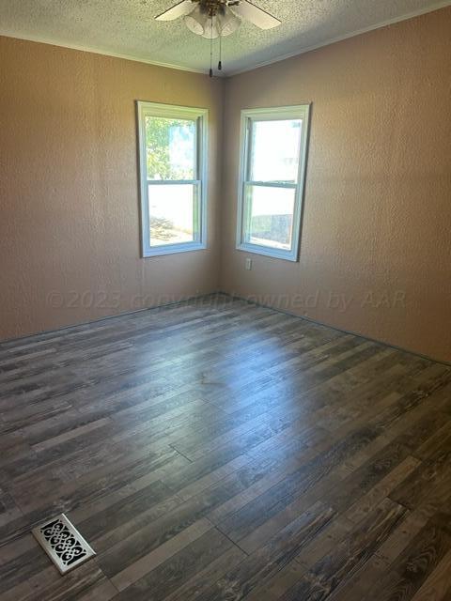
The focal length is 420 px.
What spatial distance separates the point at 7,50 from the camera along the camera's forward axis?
3.32 m

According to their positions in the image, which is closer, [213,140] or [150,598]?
[150,598]

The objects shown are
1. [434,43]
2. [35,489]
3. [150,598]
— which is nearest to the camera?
[150,598]

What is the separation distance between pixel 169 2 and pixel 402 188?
2.22 m

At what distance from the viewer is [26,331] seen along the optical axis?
3.89m

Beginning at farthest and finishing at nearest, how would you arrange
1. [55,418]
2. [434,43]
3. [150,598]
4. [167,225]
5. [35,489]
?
[167,225] → [434,43] → [55,418] → [35,489] → [150,598]

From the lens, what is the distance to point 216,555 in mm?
1725

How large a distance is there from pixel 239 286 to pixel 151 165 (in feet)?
5.67

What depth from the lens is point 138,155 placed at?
4.23m

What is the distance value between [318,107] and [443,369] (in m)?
2.58

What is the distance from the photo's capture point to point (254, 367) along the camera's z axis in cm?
338

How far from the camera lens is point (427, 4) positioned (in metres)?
3.01

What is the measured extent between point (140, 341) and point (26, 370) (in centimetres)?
98

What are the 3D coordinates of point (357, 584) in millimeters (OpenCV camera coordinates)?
(507, 1091, 1626)

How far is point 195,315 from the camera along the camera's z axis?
15.1 feet

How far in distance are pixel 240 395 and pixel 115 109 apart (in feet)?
9.54

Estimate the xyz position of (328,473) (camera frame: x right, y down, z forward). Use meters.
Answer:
(0.54, 0.90, 2.20)

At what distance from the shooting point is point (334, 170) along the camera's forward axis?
3.94 m

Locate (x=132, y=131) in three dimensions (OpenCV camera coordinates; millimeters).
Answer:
(-907, -1652, 4148)

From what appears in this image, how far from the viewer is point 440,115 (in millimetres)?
3199

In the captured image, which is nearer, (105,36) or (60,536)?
(60,536)

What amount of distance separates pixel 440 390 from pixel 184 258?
2.98 meters

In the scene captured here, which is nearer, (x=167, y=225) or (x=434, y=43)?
(x=434, y=43)
